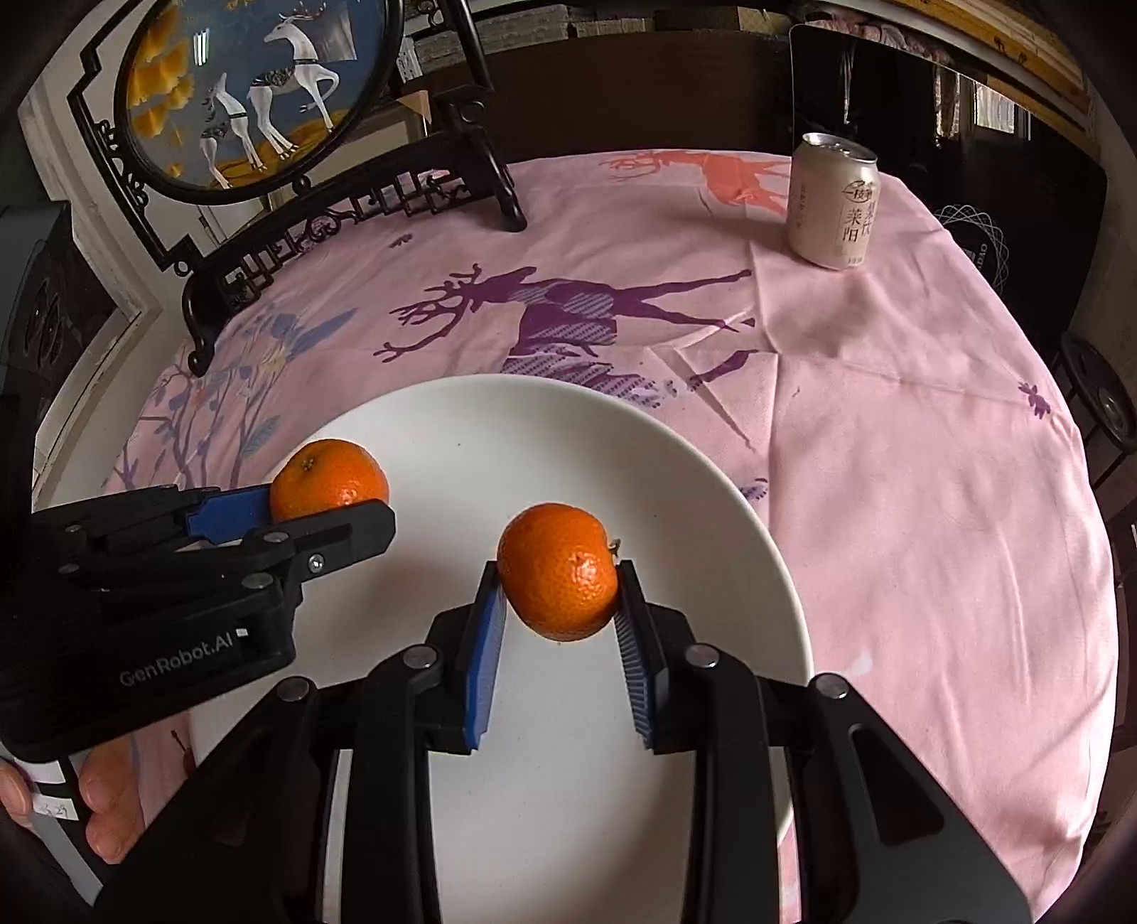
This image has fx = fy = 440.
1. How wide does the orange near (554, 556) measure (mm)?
29 mm
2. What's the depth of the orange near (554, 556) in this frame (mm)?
102 mm
